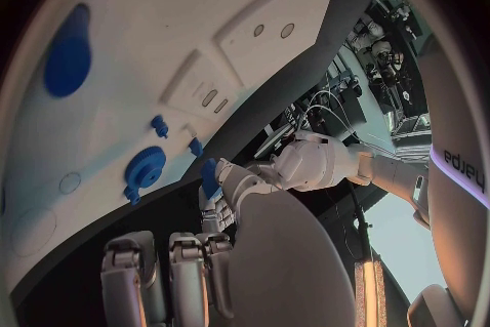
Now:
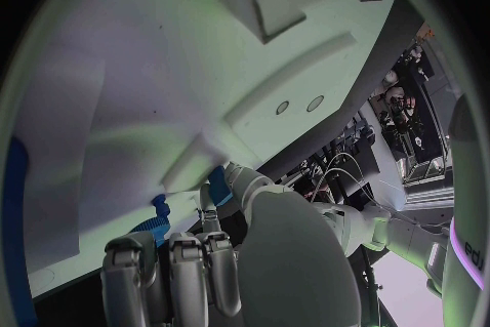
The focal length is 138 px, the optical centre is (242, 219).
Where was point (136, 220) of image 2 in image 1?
[136, 149]
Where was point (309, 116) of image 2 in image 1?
[283, 43]
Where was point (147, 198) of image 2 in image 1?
[147, 118]
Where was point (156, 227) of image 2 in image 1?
[154, 153]
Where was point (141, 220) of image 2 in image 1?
[140, 149]
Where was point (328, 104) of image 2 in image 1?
[301, 35]
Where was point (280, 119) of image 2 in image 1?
[259, 42]
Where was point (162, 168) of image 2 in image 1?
[163, 82]
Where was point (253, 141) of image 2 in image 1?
[237, 63]
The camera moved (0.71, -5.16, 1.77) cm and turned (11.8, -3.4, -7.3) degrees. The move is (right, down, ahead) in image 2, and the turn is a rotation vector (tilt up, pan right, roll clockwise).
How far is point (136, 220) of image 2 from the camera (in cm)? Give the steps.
Match in image 1: (136, 149)
Lens distortion: too large to triangulate
Depth by eye ≈ 12.2 cm
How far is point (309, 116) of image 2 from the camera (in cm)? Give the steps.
Match in image 1: (283, 43)
Lens distortion: too large to triangulate
Depth by eye ≈ 13.8 cm
